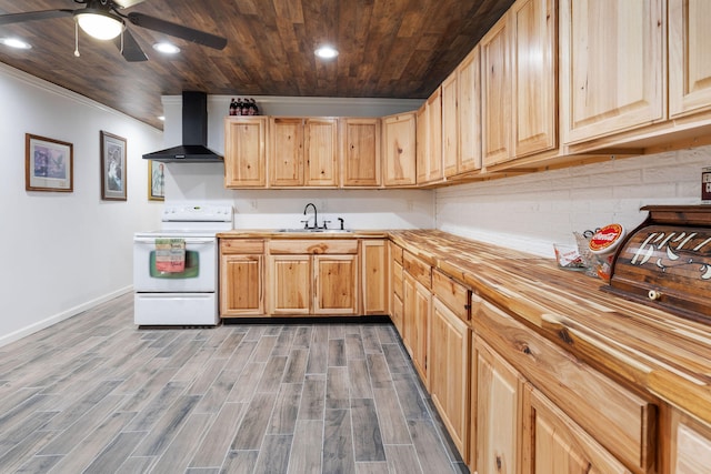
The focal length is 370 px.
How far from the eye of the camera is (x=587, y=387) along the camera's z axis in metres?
0.81

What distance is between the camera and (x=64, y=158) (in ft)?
13.4

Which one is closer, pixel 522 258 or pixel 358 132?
pixel 522 258

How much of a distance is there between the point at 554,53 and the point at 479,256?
3.37 ft

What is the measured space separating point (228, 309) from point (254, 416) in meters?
1.85

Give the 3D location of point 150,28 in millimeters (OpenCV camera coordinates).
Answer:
(-1148, -1169, 2088)

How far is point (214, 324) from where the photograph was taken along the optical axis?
3.77 meters

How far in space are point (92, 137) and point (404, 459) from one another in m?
5.00

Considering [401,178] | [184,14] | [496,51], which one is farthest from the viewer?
[401,178]

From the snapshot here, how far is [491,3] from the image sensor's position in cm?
232

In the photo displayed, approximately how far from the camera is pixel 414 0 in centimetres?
229

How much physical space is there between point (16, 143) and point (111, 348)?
7.03 feet

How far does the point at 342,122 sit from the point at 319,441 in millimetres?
3106

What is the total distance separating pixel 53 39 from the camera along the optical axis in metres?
2.84

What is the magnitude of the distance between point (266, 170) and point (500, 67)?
273 centimetres

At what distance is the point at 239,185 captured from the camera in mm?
4004

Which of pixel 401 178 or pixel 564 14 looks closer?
pixel 564 14

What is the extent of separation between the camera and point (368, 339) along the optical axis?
11.3ft

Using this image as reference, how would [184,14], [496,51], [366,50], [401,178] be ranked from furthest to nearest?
[401,178], [366,50], [184,14], [496,51]

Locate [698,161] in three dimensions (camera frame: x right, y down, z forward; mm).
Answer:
(1081, -238, 1177)

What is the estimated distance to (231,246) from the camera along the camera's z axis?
3783mm

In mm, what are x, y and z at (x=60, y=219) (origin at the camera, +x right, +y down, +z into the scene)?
(-3198, -193, 4043)

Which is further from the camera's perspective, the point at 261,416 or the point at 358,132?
the point at 358,132
